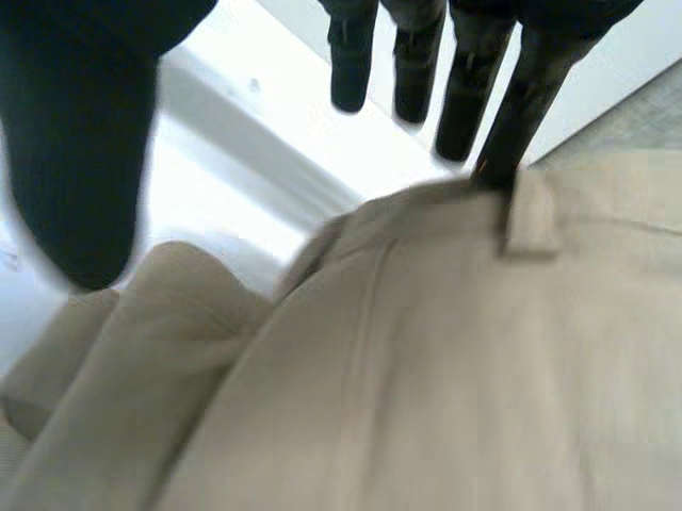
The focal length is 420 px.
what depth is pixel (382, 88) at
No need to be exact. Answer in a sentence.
The camera's distance to pixel (382, 88) comes out to 69 centimeters.

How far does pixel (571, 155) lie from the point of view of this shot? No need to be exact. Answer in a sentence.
The photo places pixel (571, 155) at a depth of 78 centimeters.

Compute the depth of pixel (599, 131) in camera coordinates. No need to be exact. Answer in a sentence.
The range from the camera to pixel (599, 131) is 76 centimeters.

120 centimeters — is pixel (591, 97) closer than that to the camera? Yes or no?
yes

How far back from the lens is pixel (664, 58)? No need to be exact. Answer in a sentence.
From where the picture was taken, pixel (664, 58) is about 69 centimeters away.

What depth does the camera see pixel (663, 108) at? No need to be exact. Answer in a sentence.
Looking through the camera, pixel (663, 108) is about 69 centimeters away.

